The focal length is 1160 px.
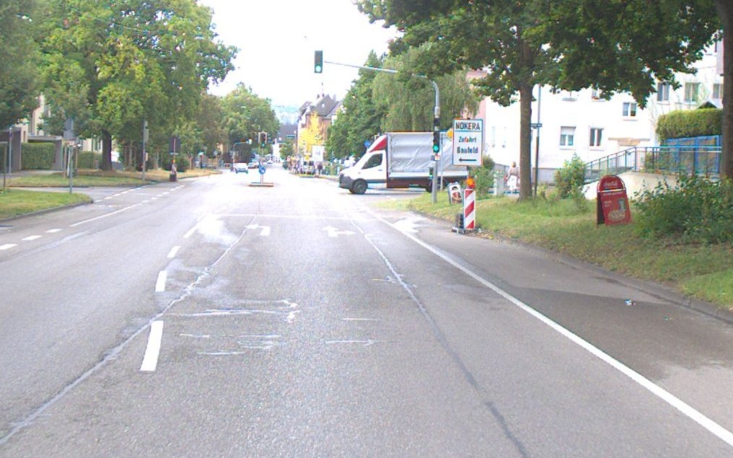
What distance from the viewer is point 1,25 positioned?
28190mm

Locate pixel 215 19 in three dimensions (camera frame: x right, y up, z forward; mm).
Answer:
(-9889, 13016, 75626)

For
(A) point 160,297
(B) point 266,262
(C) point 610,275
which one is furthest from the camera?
(B) point 266,262

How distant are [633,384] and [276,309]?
5.73 metres

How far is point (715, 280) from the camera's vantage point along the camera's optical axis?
14750 mm

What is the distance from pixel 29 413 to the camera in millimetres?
7629

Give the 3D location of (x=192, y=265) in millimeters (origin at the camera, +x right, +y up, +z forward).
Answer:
(-2933, -593, 19763)

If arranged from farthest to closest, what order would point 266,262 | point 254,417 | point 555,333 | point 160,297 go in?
point 266,262
point 160,297
point 555,333
point 254,417

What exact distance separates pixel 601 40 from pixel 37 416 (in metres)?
22.0

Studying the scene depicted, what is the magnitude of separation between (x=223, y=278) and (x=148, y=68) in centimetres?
5981

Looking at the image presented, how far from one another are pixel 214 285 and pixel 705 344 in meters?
7.45

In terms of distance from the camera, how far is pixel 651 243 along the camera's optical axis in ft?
64.3

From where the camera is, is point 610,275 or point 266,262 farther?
point 266,262

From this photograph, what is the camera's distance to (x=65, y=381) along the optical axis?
28.7ft

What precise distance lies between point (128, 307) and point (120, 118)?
56.9m

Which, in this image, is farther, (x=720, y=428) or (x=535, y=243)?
(x=535, y=243)

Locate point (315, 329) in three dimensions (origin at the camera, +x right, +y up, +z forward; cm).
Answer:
(-52, -97, 1192)

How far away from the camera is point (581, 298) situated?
15286 millimetres

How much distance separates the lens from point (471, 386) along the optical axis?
8.72 metres

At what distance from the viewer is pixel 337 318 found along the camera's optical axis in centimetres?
1307

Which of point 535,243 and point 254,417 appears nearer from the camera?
point 254,417

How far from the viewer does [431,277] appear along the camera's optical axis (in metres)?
18.3

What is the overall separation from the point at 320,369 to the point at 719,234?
34.5 feet
